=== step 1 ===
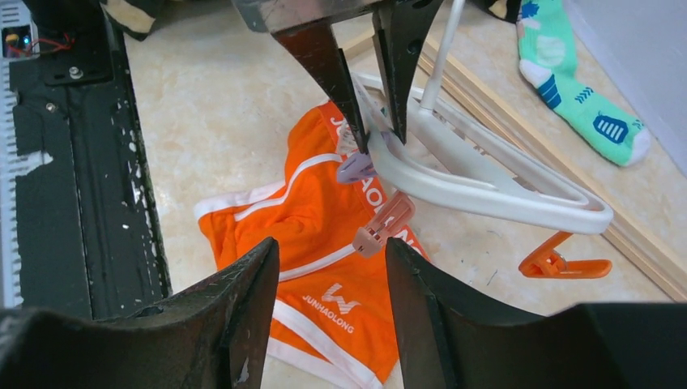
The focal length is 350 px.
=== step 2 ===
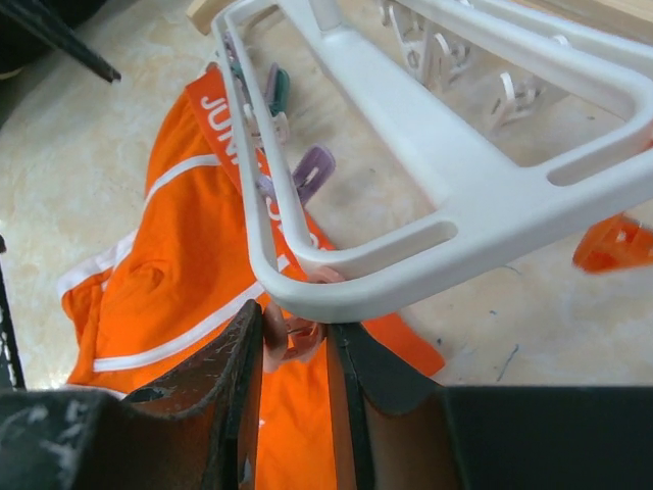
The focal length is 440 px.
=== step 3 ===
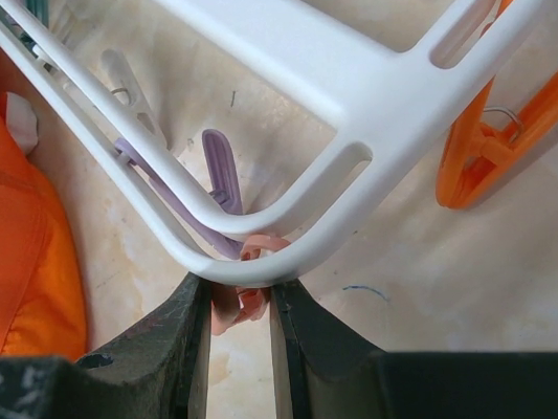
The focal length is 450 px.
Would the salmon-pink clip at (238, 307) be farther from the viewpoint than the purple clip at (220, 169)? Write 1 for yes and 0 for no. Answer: 0
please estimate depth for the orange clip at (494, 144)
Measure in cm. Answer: 14.5
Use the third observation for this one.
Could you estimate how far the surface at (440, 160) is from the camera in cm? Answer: 16.6
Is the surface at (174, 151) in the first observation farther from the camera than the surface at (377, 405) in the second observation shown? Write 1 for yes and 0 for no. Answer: 1
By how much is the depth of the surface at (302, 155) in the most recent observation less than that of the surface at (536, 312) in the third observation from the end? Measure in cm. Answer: 20.3
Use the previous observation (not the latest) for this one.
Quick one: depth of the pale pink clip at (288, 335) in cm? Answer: 13.6
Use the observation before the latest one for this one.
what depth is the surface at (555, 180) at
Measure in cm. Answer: 11.8
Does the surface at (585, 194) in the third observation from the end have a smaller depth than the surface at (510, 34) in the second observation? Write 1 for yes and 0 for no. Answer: 0
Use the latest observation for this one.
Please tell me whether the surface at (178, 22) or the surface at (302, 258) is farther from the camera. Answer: surface at (178, 22)
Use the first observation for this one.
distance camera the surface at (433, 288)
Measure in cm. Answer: 9.1
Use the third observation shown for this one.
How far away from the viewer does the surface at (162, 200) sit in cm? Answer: 13.9
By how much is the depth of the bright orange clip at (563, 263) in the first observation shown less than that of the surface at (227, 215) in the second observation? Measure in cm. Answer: 10.6
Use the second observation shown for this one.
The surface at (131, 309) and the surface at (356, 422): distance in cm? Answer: 27.5
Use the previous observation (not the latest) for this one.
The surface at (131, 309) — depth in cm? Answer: 30.9
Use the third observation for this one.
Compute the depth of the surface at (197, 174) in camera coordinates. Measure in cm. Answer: 21.8
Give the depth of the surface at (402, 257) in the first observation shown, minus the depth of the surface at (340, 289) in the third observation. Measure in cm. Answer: -6.3
